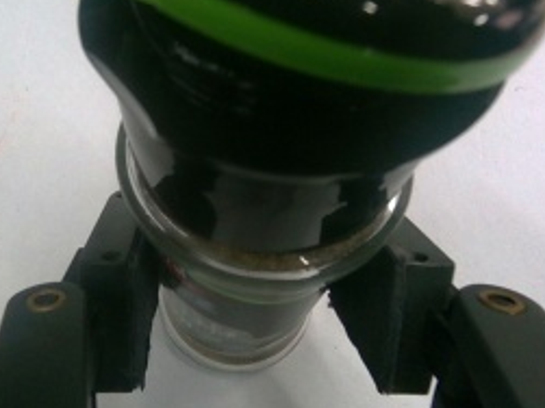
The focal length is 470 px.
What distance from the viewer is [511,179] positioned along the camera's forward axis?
16.9 centimetres

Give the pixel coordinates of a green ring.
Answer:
(305, 37)

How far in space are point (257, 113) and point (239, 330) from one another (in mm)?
49

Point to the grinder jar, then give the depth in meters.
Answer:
[252,261], 0.064 meters

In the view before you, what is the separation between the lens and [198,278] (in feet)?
0.221

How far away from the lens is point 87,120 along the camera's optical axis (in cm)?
15.9

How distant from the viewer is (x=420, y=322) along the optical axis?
0.077 metres

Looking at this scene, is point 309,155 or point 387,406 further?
point 387,406

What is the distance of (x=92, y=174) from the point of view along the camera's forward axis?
149 mm

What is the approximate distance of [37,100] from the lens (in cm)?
16.0

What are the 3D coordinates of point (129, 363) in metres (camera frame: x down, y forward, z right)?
(0.025, 0.072, -0.023)

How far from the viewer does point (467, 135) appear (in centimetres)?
17.6

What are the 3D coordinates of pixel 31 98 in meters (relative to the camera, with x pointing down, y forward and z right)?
(-0.039, 0.161, -0.088)

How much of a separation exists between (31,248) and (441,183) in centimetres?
13.3

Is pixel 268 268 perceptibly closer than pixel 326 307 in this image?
Yes

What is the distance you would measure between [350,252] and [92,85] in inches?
5.33

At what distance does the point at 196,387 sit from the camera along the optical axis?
12.4 centimetres

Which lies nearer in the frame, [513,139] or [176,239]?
[176,239]

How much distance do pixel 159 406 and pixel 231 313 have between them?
0.061m
